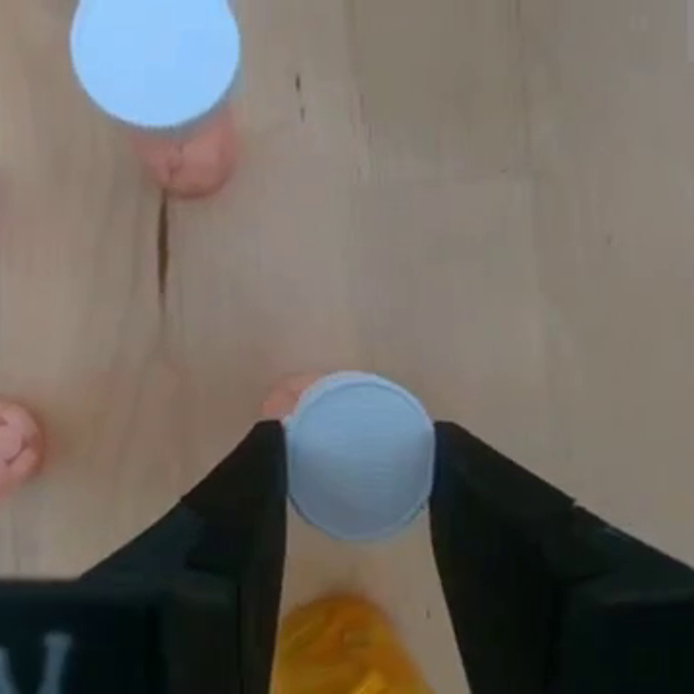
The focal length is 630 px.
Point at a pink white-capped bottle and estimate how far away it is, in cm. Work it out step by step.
Location: (155, 47)
Opposite edges: (91, 98), (228, 98)
Size in the image = 228 - 91 = 137 px
True size ≈ 2.0 cm
Depth = focal length * true size / size in the image = 630 * 2.0 / 137 = 9.2 cm
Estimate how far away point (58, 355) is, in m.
0.151
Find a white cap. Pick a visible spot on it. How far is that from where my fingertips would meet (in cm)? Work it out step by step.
Where the fingertips would meet: at (356, 452), depth ≈ 10.9 cm
White cap: at (361, 432), depth ≈ 9.7 cm
Ahead = object depth - fingertip depth = 9.7 - 10.9 = -1.2 cm
Right of the fingertips ≈ 0.0 cm
Down from the fingertips ≈ -0.5 cm
Straight-line distance = sqrt(ahead^2 + right^2 + down^2) = sqrt((-1.2)^2 + 0.0^2 + (-0.5)^2) = 1.3 cm
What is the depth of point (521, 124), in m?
0.162
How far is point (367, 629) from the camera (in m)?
0.158
